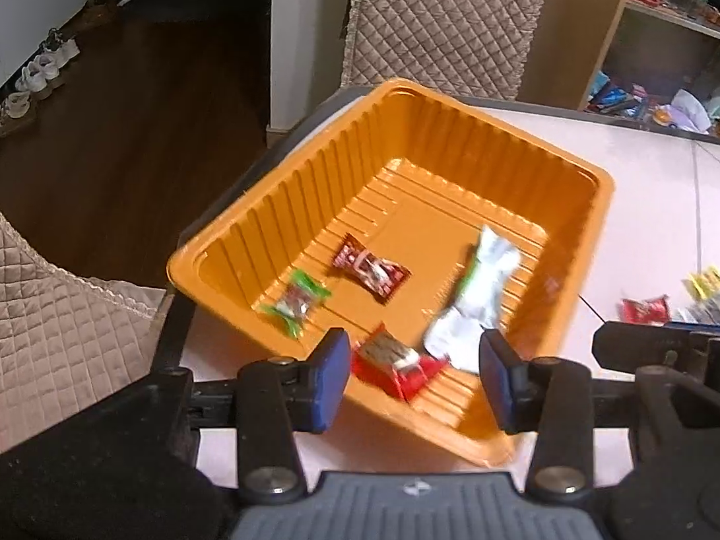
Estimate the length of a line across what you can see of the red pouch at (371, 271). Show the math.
Actual size: about 5.1 cm
Edge pixels: (337, 250), (398, 288)
Apparent size = sqrt((398 - 337)^2 + (288 - 250)^2) = 72 px
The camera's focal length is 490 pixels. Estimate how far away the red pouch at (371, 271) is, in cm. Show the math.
Distance from the camera = focal length * actual size / apparent size = 490 * 5.1 / 72 = 34.7 cm
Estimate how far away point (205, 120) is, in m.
1.611
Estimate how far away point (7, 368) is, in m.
0.510
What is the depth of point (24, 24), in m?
1.499
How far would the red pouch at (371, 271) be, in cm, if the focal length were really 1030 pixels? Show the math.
Distance from the camera = focal length * actual size / apparent size = 1030 * 5.1 / 72 = 73.0 cm
